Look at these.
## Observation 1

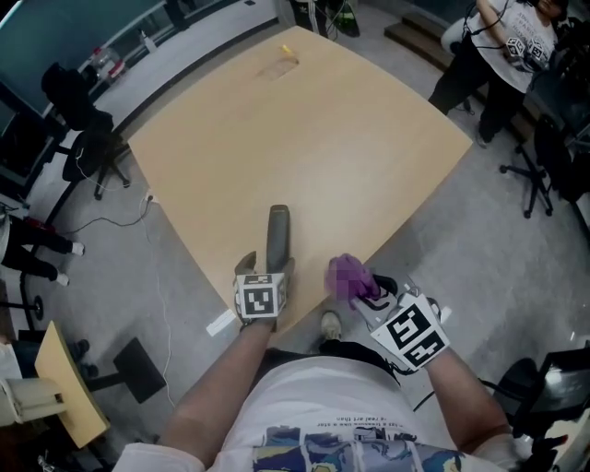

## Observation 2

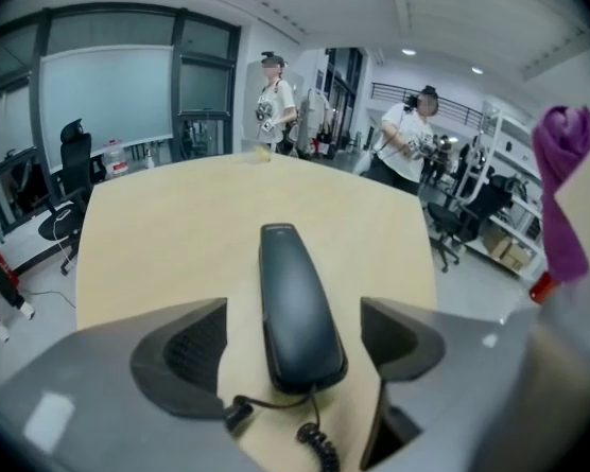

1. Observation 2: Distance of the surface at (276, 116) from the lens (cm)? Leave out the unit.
105
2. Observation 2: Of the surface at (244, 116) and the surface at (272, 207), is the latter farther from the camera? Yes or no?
No.
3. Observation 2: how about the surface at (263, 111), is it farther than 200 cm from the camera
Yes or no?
No.
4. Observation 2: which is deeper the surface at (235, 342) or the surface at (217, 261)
surface at (217, 261)
